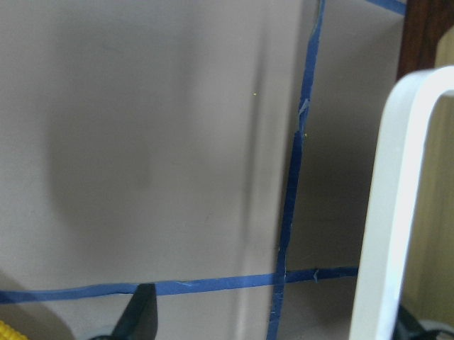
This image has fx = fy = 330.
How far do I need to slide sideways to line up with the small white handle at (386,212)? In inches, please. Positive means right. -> +1.6
